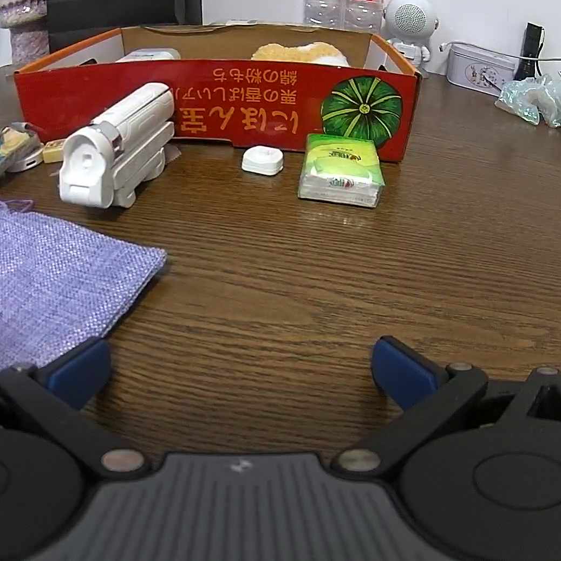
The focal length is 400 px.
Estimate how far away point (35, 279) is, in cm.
17.8
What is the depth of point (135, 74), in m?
0.273
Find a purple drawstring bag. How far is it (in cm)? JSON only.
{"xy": [31, 280], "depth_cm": 17.7}
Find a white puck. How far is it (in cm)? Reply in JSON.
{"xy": [262, 159], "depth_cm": 27.1}
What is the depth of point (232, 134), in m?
0.296
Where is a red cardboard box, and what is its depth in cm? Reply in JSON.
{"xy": [215, 101], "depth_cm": 28.0}
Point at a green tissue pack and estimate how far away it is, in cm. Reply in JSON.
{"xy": [343, 171], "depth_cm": 23.5}
